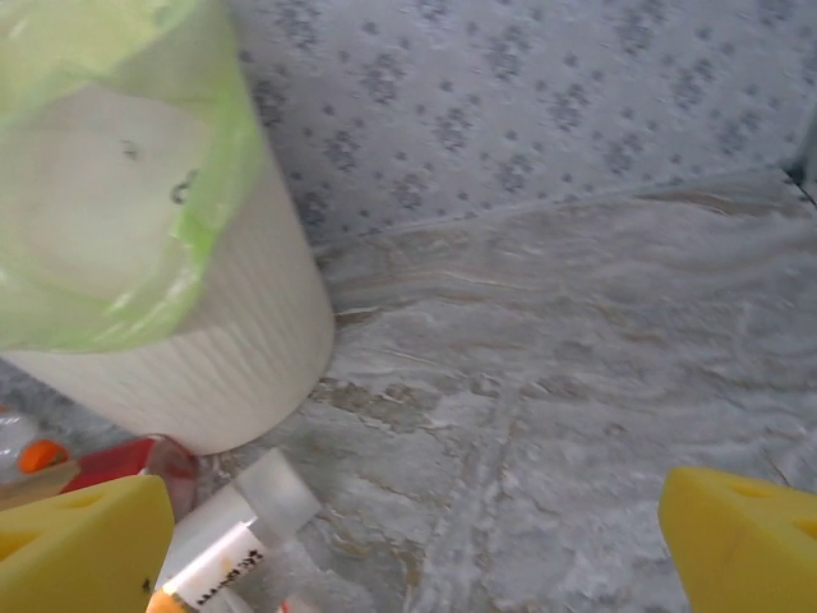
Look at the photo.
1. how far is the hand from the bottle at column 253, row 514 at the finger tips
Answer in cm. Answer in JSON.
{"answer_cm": 28.3}
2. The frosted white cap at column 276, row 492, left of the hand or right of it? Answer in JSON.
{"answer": "left"}
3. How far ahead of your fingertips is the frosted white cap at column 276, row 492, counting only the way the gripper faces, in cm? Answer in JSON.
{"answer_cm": 18.5}
